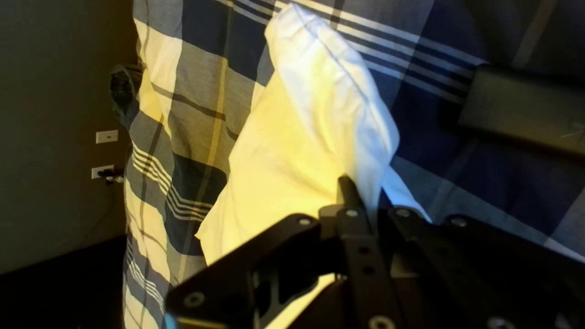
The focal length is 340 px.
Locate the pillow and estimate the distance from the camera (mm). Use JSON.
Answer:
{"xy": [287, 160], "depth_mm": 197}

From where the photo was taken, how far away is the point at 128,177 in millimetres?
635

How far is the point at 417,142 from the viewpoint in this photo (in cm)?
29.5

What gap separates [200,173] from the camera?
49.1cm

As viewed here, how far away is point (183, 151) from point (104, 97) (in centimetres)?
146.6

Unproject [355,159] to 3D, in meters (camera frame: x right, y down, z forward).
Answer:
(0.028, -0.003, 0.158)

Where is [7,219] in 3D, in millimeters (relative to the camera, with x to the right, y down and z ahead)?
(-1415, 264, 1650)

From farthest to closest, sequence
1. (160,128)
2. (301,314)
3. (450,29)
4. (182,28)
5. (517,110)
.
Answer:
(160,128) → (182,28) → (450,29) → (517,110) → (301,314)

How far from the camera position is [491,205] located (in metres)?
0.266

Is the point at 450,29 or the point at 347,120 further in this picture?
the point at 450,29

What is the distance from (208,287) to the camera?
8.9cm

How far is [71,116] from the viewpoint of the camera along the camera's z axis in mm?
1617

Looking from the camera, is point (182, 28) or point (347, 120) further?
point (182, 28)

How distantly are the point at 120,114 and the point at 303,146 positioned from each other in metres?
1.649

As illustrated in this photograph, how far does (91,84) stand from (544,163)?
1831 mm

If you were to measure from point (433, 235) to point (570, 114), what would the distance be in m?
0.189

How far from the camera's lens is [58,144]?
1.643m

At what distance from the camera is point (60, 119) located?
5.216 ft
